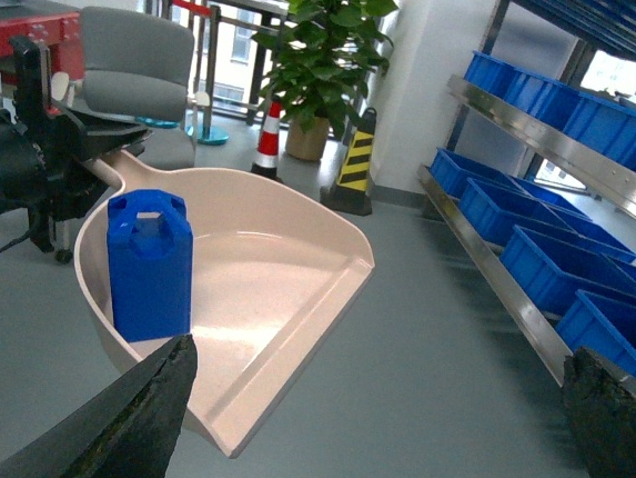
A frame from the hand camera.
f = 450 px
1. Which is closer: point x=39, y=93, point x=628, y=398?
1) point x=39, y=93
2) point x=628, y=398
2) point x=628, y=398
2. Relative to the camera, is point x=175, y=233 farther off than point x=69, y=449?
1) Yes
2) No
1) Yes
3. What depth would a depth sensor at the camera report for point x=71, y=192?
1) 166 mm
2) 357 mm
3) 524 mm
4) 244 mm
2) 357 mm
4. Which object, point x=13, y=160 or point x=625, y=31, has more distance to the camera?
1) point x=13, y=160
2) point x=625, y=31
2) point x=625, y=31
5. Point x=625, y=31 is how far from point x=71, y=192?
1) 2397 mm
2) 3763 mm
1) 2397 mm
